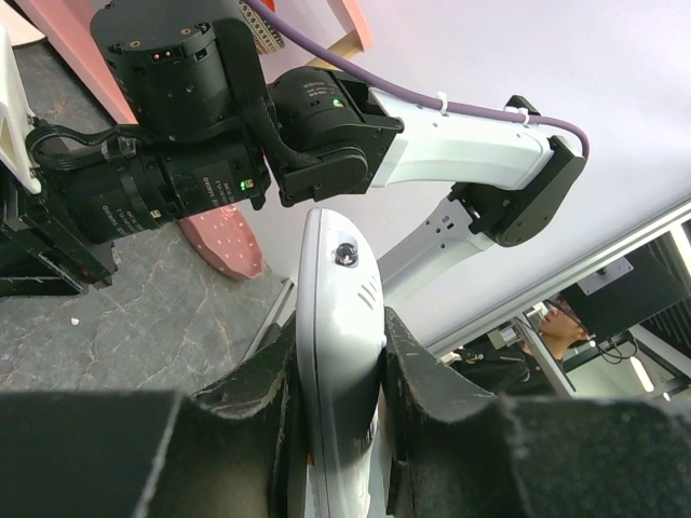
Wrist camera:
d_depth(the spot at 165,196, the spot at 352,414) (centimeters) = 15.1
d_depth(the spot at 474,246, the spot at 348,397) (centimeters) = 35.9
d_depth(the spot at 66,39, the spot at 190,380) (centimeters) = 9.8
the spot at 389,280 range from camera (centimeters) = 48.6
